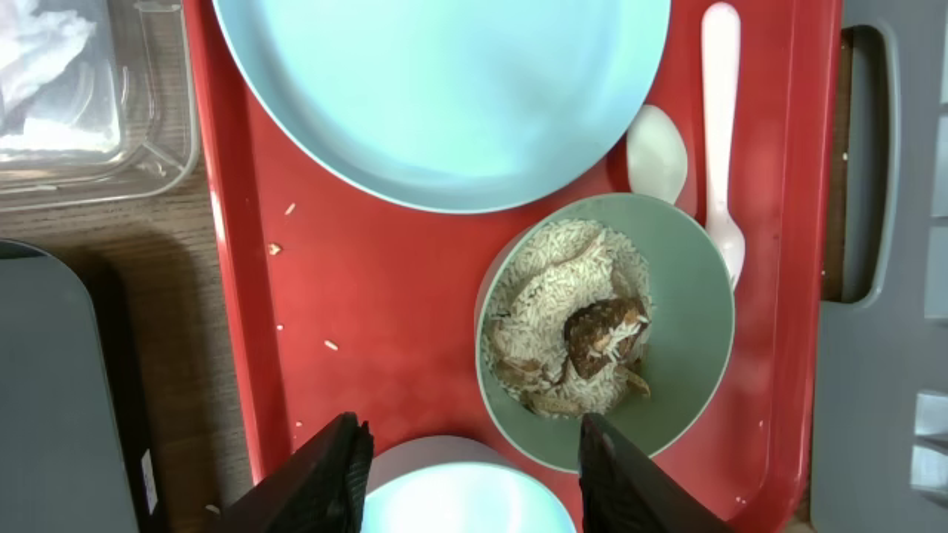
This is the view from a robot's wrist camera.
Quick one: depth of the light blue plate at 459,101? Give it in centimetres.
21.2
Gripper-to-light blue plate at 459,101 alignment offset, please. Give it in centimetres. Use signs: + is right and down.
[-0.6, -4.5]
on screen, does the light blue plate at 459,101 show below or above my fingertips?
above
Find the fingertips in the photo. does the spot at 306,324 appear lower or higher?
higher
